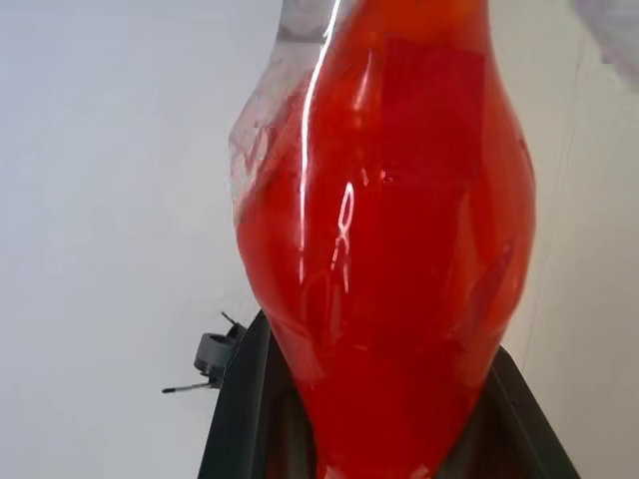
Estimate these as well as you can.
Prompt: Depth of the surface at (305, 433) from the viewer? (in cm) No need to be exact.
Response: 6

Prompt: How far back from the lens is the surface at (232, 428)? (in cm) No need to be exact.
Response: 6

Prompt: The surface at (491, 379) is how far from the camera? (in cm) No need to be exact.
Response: 7

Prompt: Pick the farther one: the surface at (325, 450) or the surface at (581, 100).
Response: surface at (581, 100)

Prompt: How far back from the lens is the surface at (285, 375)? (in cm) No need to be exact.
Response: 6

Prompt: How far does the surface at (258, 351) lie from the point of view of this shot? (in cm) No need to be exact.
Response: 6

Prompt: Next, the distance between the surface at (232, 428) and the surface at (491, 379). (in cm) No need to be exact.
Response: 4

